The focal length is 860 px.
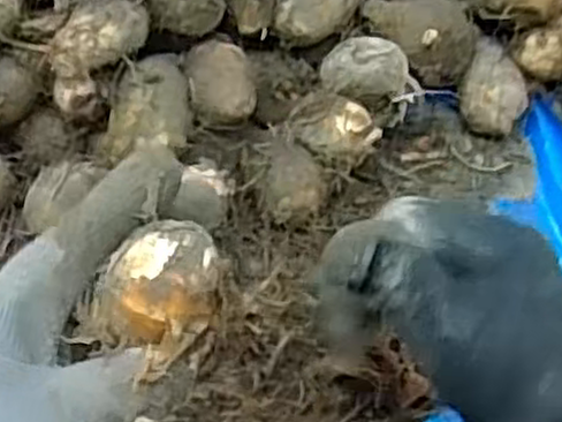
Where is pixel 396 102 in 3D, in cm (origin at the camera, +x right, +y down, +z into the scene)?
(6.2, -5.9, 48.1)

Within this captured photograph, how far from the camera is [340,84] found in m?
0.483

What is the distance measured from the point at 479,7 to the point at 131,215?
1.030 ft

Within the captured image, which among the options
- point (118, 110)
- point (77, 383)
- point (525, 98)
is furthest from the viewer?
point (525, 98)

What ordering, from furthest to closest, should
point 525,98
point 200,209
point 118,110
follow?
point 525,98
point 118,110
point 200,209

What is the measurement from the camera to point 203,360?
471 millimetres

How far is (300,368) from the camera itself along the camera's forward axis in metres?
0.473

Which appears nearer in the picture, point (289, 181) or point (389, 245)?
point (389, 245)

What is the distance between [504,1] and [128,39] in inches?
8.65

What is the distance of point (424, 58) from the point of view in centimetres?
50.7

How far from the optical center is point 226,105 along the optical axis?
1.524 ft

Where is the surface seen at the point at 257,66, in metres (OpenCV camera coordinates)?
(-0.014, -0.083, 0.500)

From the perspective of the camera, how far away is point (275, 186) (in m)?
0.490

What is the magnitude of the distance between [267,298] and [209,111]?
107 mm

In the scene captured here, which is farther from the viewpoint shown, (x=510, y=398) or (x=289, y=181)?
(x=289, y=181)

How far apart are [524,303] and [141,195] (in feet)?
0.448

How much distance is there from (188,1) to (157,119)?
64 mm

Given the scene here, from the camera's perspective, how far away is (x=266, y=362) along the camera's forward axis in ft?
1.549

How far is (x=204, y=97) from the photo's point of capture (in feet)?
1.537

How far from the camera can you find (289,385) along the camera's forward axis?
1.550 feet

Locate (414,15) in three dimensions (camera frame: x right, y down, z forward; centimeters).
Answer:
(7.4, -10.9, 50.1)

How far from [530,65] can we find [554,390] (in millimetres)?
284

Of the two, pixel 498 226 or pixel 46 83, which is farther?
pixel 46 83
